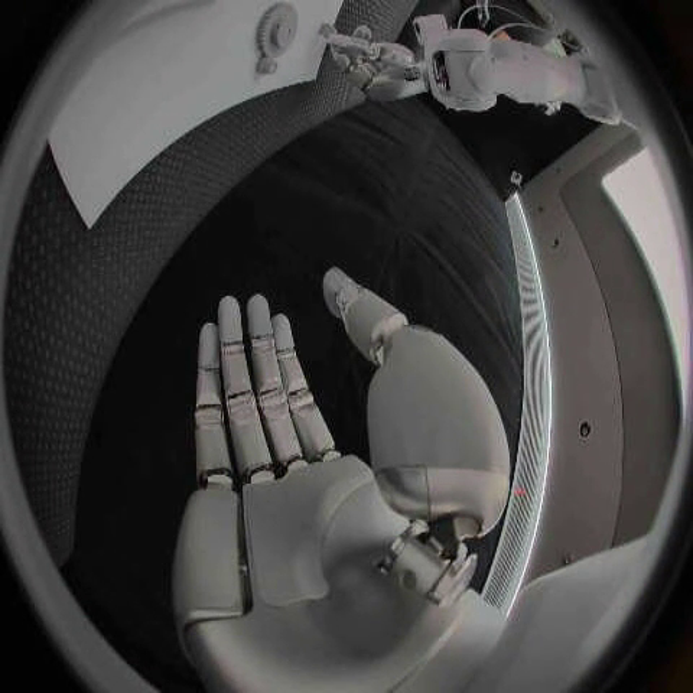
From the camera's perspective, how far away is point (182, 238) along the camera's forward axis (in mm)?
208

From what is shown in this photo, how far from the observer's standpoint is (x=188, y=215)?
0.640ft

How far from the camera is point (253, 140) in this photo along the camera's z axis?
225 mm

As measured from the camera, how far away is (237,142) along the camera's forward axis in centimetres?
19.8

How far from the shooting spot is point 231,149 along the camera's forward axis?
19.7 cm
